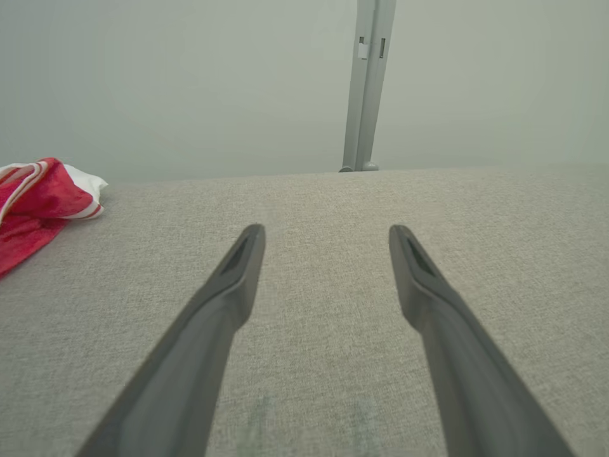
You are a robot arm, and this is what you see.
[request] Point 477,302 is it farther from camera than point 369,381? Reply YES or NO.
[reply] YES
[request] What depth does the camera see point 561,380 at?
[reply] ~16.4 cm
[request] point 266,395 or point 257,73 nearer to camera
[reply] Point 266,395
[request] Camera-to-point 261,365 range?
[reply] ~17.5 cm
